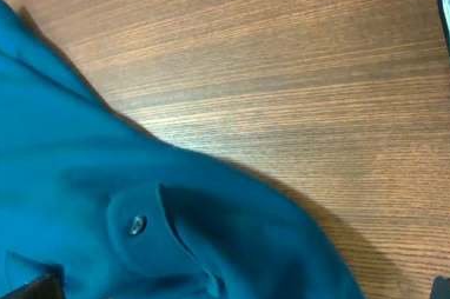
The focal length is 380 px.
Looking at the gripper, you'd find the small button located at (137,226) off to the left in this shot.
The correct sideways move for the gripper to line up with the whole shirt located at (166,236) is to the left.
